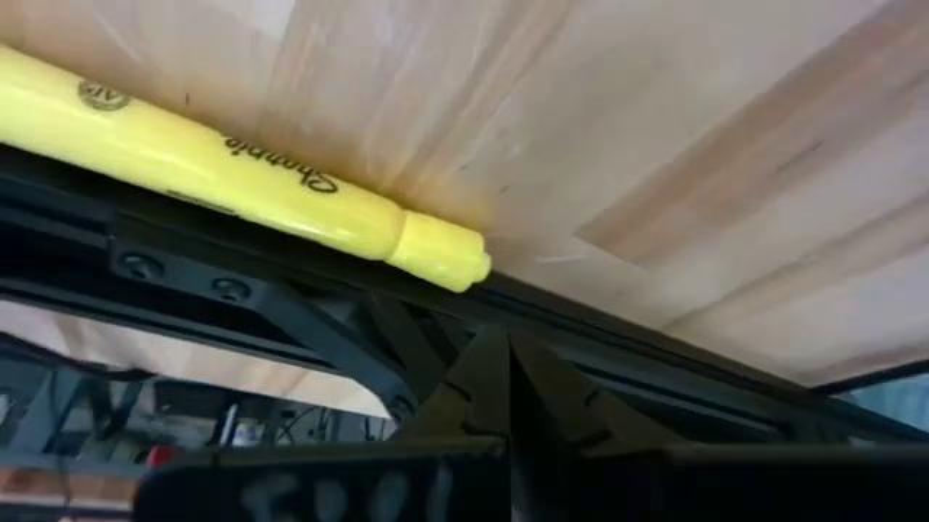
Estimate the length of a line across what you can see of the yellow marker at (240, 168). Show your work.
True span ≈ 1.6 cm
Endpoints: (223, 211), (250, 144)
Apparent span = √((250 − 223)² + (211 − 144)²) = 72 px
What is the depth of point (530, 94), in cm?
9.8
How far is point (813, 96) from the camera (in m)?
0.10
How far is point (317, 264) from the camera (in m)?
0.12
